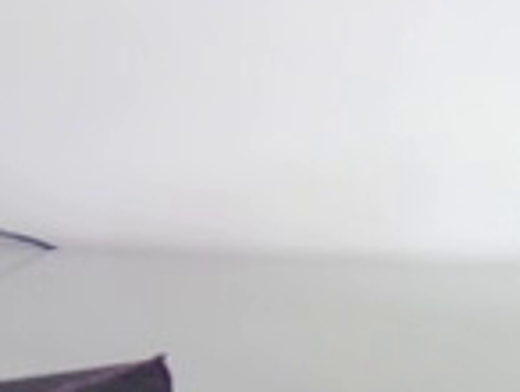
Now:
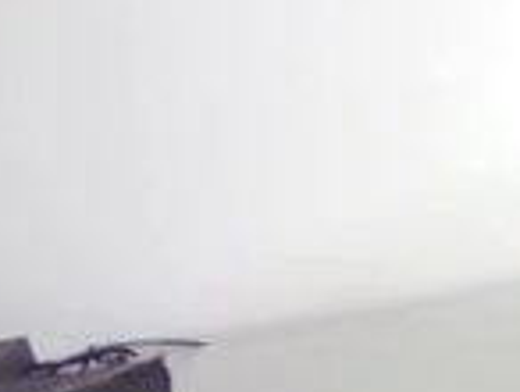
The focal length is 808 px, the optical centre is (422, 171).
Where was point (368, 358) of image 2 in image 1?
[206, 293]
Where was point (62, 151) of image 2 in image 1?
out of view
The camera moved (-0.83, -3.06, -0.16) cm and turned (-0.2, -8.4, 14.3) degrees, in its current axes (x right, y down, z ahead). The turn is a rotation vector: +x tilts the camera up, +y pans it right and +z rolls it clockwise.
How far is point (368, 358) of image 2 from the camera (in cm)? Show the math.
Match in image 1: (206, 293)
Lens distortion: too large to triangulate
Depth by eye ≈ 70.2 cm
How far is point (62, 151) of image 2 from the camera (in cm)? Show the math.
Match in image 1: out of view, so can't triangulate
Depth by eye ≈ 79.2 cm
